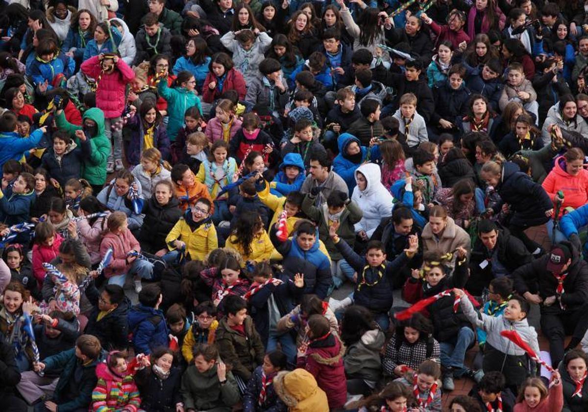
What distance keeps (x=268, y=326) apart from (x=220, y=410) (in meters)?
1.20

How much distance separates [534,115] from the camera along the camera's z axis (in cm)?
1642

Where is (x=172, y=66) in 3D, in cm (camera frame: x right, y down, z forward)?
(-170, -195, 1797)

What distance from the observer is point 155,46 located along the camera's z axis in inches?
719

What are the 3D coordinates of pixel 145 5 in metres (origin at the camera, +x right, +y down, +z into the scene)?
(-2.20, -2.96, 19.00)

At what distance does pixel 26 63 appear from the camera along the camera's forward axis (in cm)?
1764

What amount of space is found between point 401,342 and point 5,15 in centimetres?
942

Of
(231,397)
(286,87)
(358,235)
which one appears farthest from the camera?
(286,87)

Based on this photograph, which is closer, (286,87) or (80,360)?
(80,360)

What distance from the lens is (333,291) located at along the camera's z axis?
46.0 feet

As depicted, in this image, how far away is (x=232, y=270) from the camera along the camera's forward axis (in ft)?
42.4

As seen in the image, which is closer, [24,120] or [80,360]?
[80,360]

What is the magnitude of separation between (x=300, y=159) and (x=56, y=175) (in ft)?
9.67

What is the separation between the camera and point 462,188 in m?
14.1

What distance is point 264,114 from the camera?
16344mm

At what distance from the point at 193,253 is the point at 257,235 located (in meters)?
0.80

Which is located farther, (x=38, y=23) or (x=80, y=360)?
(x=38, y=23)

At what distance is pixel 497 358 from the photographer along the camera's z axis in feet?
40.0

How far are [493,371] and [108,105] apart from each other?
656cm

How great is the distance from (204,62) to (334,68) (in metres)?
1.79

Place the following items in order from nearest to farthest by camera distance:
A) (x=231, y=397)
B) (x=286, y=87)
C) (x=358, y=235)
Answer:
(x=231, y=397), (x=358, y=235), (x=286, y=87)

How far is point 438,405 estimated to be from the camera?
11820 millimetres

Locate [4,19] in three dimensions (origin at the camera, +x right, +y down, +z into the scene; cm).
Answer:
(-428, -275, 1897)
